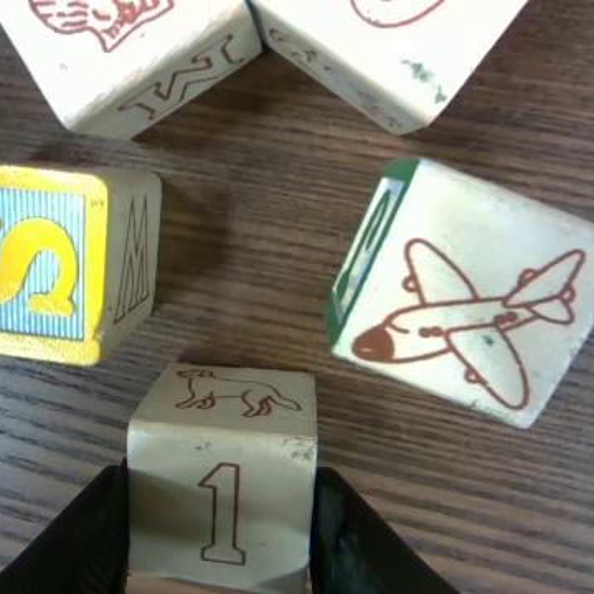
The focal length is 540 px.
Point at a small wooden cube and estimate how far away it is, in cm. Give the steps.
Location: (223, 421)
Endpoints: (130, 470), (312, 484)
Apparent size = sqrt((312 - 130)^2 + (484 - 470)^2) = 183 px
Real size ≈ 3.0 cm
Depth = focal length * real size / apparent size = 540 * 3.0 / 183 = 8.9 cm
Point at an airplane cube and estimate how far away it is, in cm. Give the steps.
Location: (480, 278)
Endpoints: (435, 393), (514, 194)
Apparent size = sqrt((514 - 435)^2 + (393 - 194)^2) = 214 px
Real size ≈ 2.9 cm
Depth = focal length * real size / apparent size = 540 * 2.9 / 214 = 7.3 cm
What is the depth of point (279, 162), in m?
0.10
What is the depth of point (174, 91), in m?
0.09
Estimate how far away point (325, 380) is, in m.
0.11
